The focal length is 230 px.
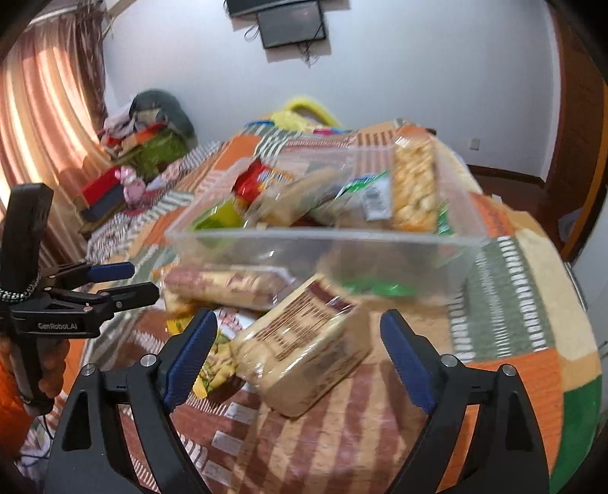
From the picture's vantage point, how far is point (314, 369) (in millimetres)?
107

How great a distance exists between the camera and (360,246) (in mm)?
138

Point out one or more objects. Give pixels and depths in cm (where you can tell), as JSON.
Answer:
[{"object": "yellow noodle pack", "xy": [213, 365], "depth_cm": 13.3}, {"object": "beige wafer pack", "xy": [304, 350], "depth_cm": 10.4}, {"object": "maroon biscuit pack", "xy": [224, 287], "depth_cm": 14.9}, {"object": "clear plastic bin", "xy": [266, 243]}]

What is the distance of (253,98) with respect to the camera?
4.356 feet

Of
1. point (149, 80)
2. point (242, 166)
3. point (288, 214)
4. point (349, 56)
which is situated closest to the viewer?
point (288, 214)

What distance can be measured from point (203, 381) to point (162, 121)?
181.4cm

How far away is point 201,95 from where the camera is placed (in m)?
1.318

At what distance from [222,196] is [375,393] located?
24.1cm

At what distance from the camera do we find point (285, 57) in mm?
1092

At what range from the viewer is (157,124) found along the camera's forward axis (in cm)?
127.3

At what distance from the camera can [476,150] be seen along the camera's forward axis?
1238mm

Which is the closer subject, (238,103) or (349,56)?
(349,56)

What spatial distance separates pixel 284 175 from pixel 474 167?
1.794 meters

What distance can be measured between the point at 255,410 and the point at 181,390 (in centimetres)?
8.3

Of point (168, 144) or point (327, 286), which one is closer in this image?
point (327, 286)

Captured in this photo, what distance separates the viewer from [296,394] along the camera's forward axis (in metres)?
0.104

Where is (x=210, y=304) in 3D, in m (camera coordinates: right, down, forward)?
(-0.068, 0.041, 0.172)

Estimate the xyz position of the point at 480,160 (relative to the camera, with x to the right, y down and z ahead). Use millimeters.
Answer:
(1387, -698, 1278)
